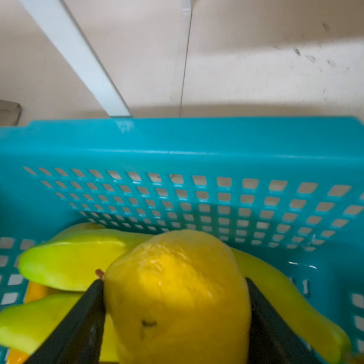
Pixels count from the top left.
The TCP must translate sideways to align with the yellow fruit at (176,313), by 0.2cm to the right.
As shown by the wrist cam, the gripper reaches the turquoise basket at (190,140) in aim by moving up.
For the fingers to line up with the turquoise basket at (190,140), the hand should shift 0.8cm to the right.
To be level with the turquoise basket at (190,140), the gripper must still advance 1.6cm.
